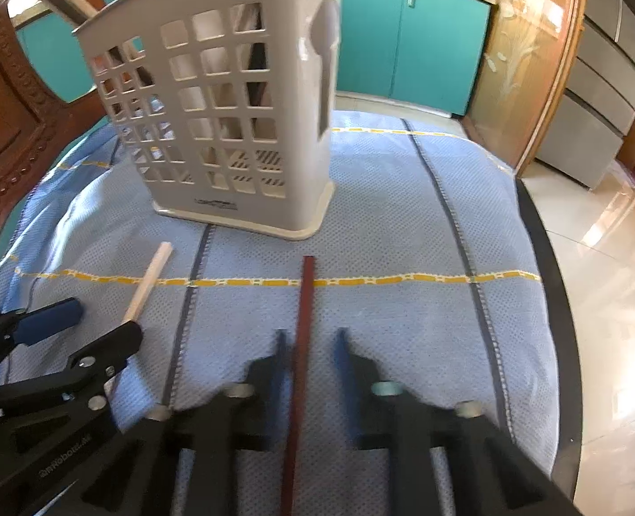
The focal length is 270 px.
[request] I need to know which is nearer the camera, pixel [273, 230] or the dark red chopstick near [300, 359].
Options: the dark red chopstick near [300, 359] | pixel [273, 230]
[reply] the dark red chopstick near [300, 359]
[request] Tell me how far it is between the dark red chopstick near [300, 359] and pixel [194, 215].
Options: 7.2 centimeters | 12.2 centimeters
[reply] 12.2 centimeters
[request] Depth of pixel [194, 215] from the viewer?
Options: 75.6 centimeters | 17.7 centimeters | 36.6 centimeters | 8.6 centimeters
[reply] 17.7 centimeters
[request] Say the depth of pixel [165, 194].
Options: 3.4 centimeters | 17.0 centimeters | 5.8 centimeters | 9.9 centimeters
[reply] 17.0 centimeters
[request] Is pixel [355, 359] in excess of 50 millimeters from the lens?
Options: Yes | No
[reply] Yes
